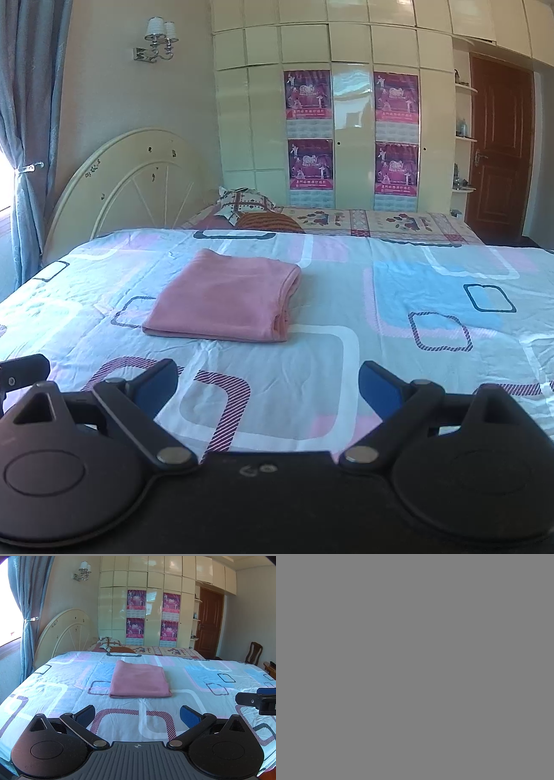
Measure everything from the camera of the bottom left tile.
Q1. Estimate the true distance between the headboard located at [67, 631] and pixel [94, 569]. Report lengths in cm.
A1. about 155.2 cm

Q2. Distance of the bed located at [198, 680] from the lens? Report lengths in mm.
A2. about 641 mm

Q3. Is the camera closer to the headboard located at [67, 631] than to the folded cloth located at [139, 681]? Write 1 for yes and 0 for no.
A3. 0

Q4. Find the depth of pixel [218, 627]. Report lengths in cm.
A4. about 306.1 cm

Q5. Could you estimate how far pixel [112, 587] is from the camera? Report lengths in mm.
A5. about 2194 mm

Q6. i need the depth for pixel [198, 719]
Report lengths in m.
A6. about 0.096 m

